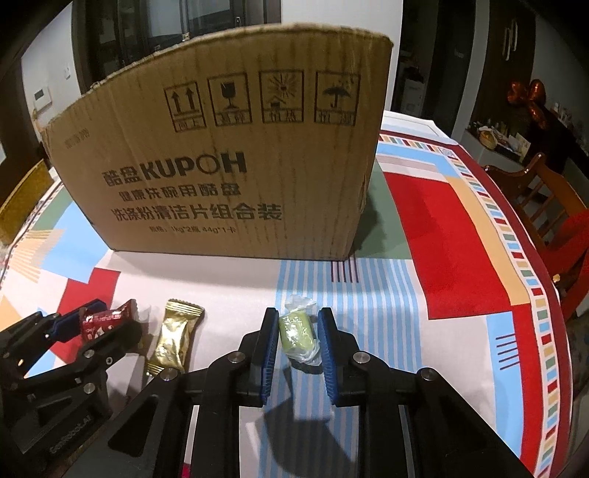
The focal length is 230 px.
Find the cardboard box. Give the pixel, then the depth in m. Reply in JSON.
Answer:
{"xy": [228, 165], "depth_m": 0.101}

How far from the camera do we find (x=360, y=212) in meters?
0.125

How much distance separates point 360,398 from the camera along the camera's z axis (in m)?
0.062

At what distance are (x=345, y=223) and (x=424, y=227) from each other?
0.110 m

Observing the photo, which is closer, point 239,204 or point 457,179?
point 239,204

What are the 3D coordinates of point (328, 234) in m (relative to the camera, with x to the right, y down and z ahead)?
(0.019, -0.011, 0.142)

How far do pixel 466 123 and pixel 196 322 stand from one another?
8.422 feet

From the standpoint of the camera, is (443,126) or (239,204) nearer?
(239,204)

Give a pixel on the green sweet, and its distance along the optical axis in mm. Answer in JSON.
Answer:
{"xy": [296, 332], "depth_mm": 116}

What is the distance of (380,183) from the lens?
234 millimetres

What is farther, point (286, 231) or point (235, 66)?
point (286, 231)

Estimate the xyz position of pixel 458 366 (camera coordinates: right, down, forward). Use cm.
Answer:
(11.1, 7.8, 11.3)

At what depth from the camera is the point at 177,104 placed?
0.072 meters

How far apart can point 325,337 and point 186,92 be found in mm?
119

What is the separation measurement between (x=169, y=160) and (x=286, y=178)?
0.205 feet

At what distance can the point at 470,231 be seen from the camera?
0.624ft

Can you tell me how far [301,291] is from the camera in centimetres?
15.3

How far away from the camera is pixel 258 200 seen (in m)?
0.120

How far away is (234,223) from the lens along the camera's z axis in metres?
0.137
